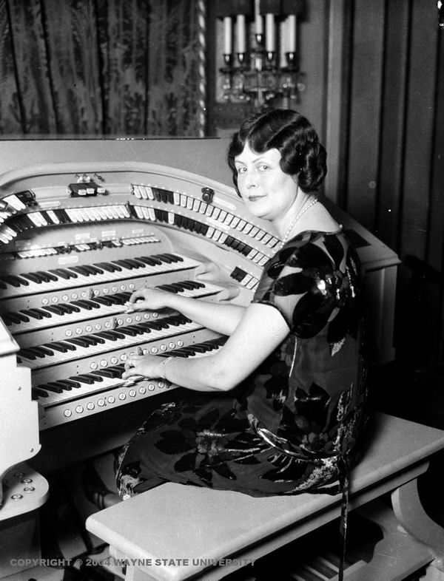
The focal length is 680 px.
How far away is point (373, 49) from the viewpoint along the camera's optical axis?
447cm

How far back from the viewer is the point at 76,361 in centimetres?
205

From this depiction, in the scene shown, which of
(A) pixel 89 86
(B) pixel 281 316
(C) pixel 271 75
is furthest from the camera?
(C) pixel 271 75

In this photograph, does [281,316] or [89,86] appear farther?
[89,86]

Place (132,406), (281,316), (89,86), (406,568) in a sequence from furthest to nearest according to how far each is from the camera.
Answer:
(89,86) → (132,406) → (406,568) → (281,316)

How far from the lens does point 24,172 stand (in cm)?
203

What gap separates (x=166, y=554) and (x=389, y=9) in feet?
12.9

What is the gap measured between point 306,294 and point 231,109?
3136 mm

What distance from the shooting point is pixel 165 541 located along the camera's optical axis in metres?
1.58

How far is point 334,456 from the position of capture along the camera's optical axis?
189 cm

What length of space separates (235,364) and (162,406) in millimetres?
730

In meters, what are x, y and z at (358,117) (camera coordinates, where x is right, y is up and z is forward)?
(0.92, 1.16, 4.59)

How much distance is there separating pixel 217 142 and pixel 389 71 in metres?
2.27

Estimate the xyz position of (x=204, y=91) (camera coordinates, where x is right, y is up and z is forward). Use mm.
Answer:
(-113, 1297, 4449)

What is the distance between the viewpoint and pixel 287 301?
1.65 metres

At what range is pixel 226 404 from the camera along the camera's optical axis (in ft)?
7.18

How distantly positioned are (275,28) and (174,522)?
143 inches

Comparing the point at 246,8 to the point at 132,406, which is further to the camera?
the point at 246,8

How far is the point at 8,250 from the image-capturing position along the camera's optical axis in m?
2.07

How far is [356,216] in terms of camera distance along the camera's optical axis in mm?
4781

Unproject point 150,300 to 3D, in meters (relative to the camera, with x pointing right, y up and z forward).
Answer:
(-0.23, -0.03, 2.22)

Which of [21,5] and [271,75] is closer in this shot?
[21,5]

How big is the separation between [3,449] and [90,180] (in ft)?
3.12
